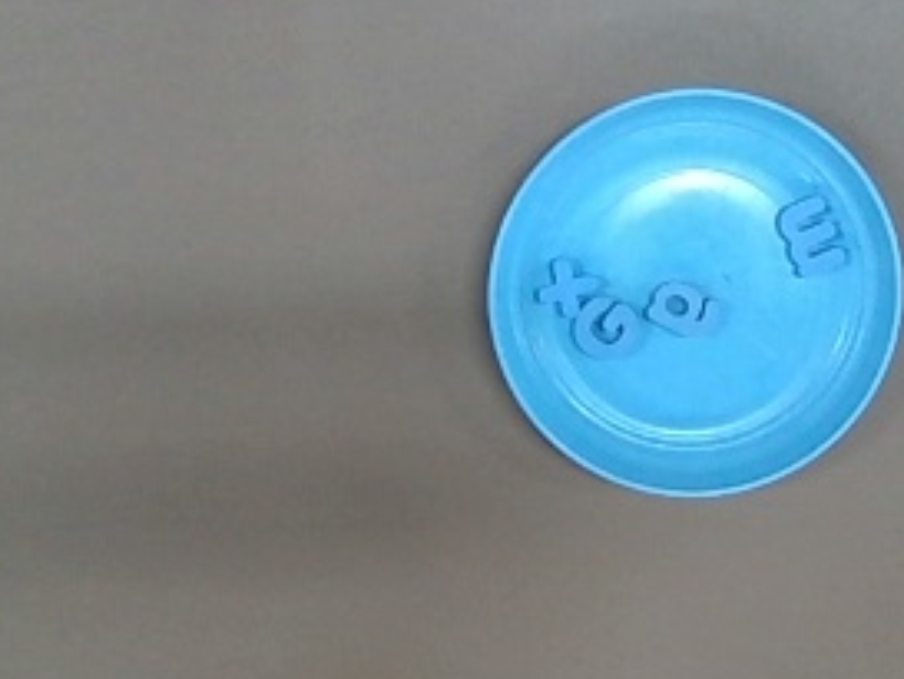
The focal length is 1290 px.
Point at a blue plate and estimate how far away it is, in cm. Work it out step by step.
Position in the image: (697, 250)
Endpoints: (488, 293), (902, 293)
Size in the image = 902 − 488 = 414 px
True size ≈ 19.8 cm
Depth = focal length × true size / size in the image = 1290 × 19.8 / 414 = 61.7 cm
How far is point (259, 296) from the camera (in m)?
0.641
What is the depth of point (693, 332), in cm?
63.4
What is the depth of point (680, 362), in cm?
63.6
